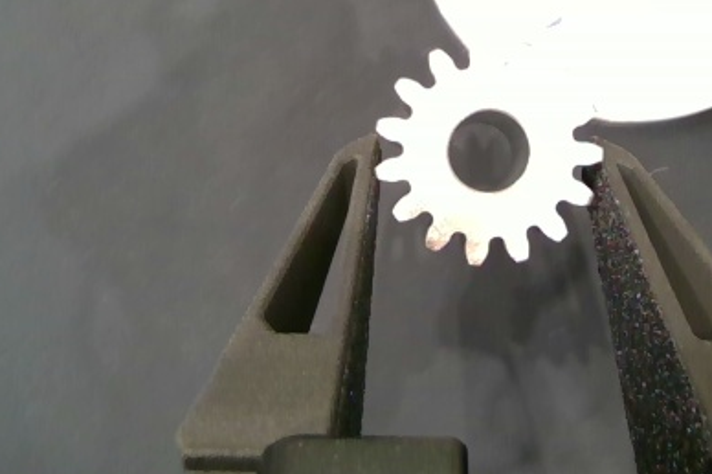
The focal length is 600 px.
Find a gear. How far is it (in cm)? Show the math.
Location: (523, 94)
Edges: (466, 258), (504, 63)
Size in the image = √((504 − 466)² + (258 − 63)²) = 199 px
Real size ≈ 3.6 cm
Distance from the camera = focal length × real size / size in the image = 600 × 3.6 / 199 = 10.9 cm
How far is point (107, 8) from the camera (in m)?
0.207
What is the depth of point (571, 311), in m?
0.195
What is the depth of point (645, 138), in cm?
20.2
